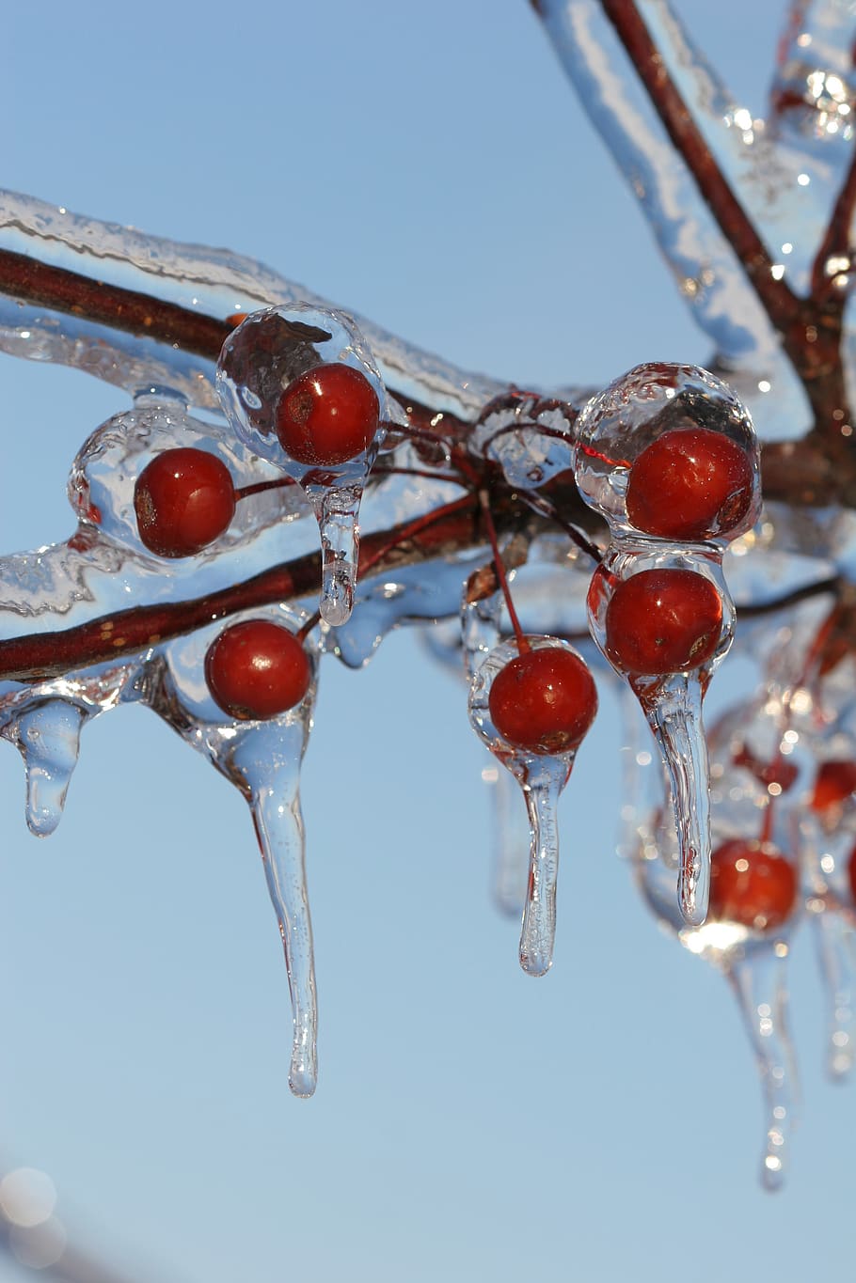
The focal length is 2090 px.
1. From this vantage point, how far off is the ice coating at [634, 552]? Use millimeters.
Approximately 176 millimeters.
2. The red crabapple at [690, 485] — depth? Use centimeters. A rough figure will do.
I'd estimate 17 centimeters.
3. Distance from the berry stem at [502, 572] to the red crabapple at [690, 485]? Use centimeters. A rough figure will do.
Estimated: 3 centimeters.
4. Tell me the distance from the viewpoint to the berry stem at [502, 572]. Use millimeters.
Roughly 198 millimeters from the viewpoint.
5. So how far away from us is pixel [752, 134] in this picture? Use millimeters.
The depth is 254 millimeters.
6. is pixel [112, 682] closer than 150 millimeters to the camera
Nope.
